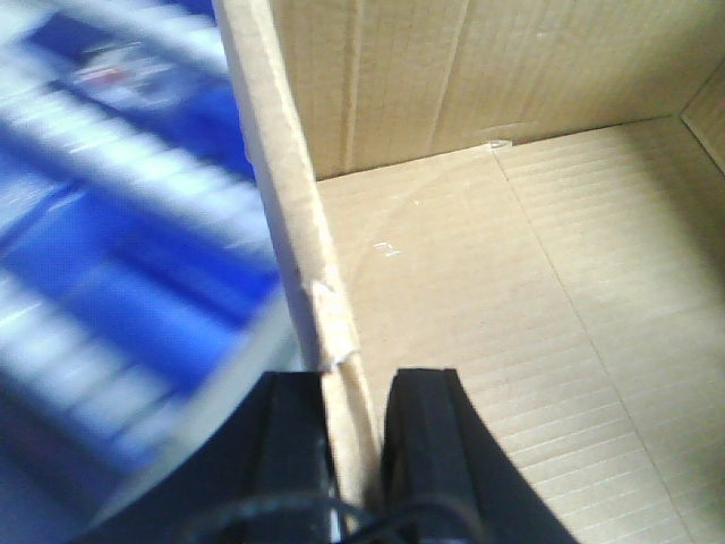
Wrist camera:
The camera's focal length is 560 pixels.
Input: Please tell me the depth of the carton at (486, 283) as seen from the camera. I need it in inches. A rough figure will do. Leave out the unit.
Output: 12
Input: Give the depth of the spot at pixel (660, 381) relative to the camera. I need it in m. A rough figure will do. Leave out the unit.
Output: 0.30
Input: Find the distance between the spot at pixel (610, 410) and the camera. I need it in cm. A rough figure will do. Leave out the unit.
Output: 29
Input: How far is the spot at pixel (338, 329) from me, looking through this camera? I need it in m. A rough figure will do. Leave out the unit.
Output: 0.10
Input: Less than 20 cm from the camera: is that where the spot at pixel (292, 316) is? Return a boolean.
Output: true
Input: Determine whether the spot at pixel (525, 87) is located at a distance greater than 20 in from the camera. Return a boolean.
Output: false
